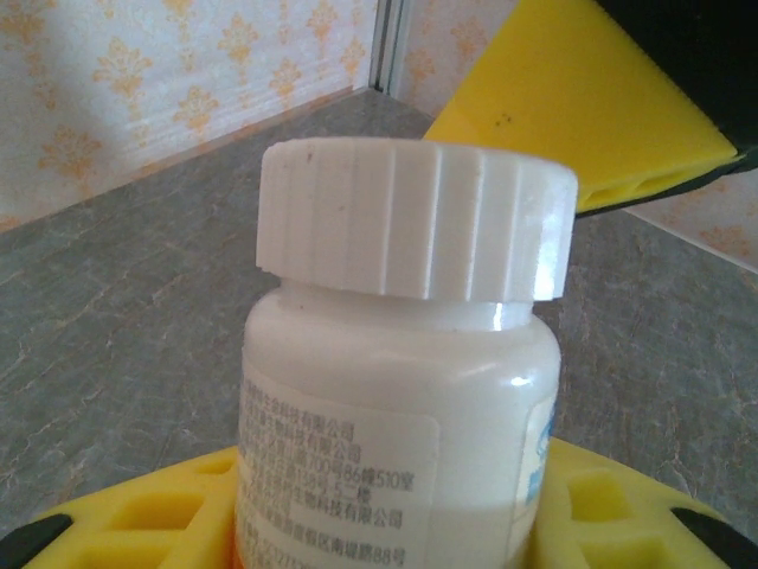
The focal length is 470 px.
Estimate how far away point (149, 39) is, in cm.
44.5
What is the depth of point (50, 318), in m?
0.350
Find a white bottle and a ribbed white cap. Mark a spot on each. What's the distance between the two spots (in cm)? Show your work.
White bottle: at (400, 364), depth: about 5.5 cm
Ribbed white cap: at (374, 216), depth: about 5.5 cm
Gap in the image plane: about 1.8 cm
Depth gap = 5.5 - 5.5 = 0.0 cm
Straight-line distance = sqrt(gap in the image plane^2 + depth gap^2) = sqrt(1.8^2 + 0.0^2) = 1.8 cm
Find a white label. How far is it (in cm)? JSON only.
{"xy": [338, 477], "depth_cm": 5.7}
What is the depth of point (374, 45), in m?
0.726
